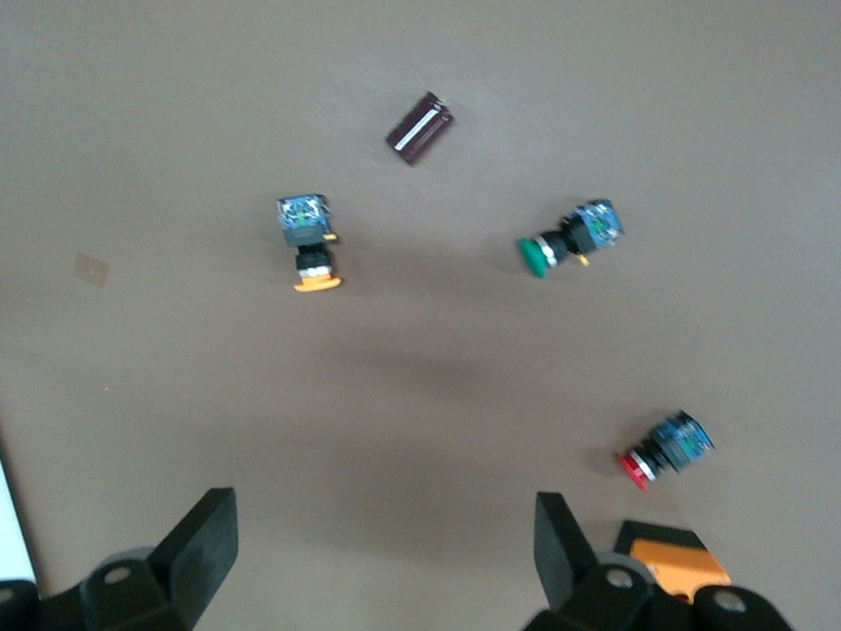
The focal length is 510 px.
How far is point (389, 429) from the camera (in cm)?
49.0
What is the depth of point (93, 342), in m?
0.47
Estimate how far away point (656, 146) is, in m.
0.42
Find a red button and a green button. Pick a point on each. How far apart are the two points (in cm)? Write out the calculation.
Red button: pixel (665, 450), depth ≈ 46.2 cm
Green button: pixel (568, 239), depth ≈ 41.8 cm
Difference across the image ≈ 21.1 cm
Depth difference = 46.2 − 41.8 = 4.4 cm
Distance = √(difference across the image² + depth difference²) = √(21.1² + 4.4²) = 21.6 cm
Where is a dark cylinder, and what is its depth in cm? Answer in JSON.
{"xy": [421, 128], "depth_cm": 39.6}
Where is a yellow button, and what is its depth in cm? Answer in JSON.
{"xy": [310, 242], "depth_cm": 41.6}
